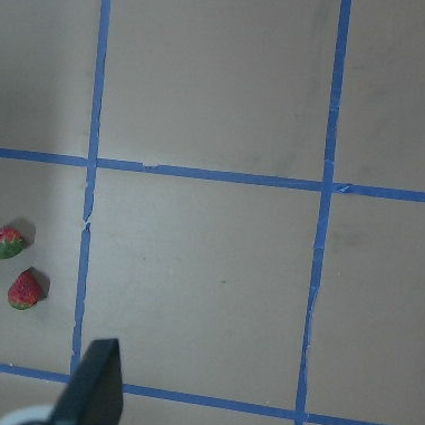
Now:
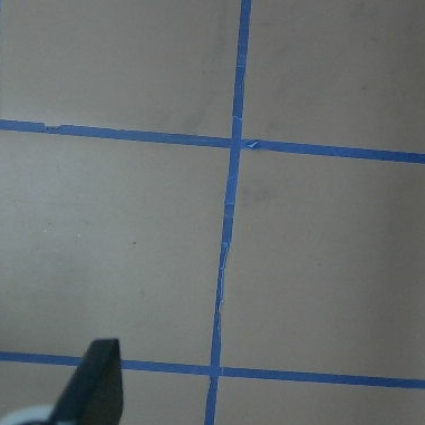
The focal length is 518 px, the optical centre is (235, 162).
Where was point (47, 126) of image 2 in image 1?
[145, 166]
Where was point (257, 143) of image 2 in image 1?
[348, 187]
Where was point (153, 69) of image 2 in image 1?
[246, 113]
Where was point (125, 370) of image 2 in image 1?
[210, 407]
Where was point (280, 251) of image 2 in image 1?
[371, 298]
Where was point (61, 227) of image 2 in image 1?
[155, 262]
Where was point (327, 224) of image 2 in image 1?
[421, 273]
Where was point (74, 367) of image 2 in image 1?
[162, 400]
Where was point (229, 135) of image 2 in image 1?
[320, 178]
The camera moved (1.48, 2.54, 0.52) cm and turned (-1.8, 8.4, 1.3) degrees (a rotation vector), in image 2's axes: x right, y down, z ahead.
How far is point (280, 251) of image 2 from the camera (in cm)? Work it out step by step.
In image 1: (371, 298)
Lens distortion: small
Corrected for the turn = (371, 298) rotated by (1.8, -8.4, -1.3) degrees = (294, 275)
Parallax in y = 275 - 251 = 24 px
Pixels from centre = 275 - 162 = 113 px
Depth = (focal length * move down - pixels from centre * move ahead) / parallax = (518 * 2.54 - 113 * 0.52) / 24 = (1315.72 - 58.76) / 24 = 1256.96 / 24 = 52.4 cm
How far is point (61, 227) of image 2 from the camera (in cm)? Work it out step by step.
In image 1: (155, 262)
Lens distortion: small
Corrected for the turn = (155, 262) rotated by (1.8, -8.4, -1.3) degrees = (78, 251)
Parallax in y = 251 - 227 = 24 px
Pixels from centre = 251 - 162 = 89 px
Depth = (focal length * move down - pixels from centre * move ahead) / parallax = (518 * 2.54 - 89 * 0.52) / 24 = (1315.72 - 46.28) / 24 = 1269.44 / 24 = 52.9 cm
